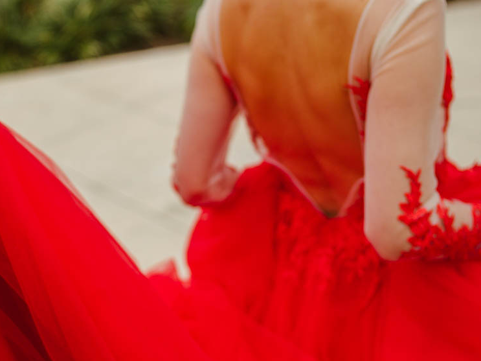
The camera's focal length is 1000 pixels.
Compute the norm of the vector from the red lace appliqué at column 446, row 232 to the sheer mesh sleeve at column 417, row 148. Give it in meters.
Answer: approximately 0.13 m
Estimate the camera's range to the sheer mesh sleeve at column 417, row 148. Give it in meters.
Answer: approximately 1.40 m
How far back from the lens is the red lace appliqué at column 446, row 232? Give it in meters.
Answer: approximately 1.43 m
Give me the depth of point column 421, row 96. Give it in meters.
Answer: approximately 1.38 m
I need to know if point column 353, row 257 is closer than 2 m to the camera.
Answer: yes
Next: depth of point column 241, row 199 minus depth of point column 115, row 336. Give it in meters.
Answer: approximately 0.29 m
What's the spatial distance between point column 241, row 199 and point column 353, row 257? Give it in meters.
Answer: approximately 0.20 m
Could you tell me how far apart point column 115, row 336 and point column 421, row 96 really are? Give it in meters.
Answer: approximately 0.53 m
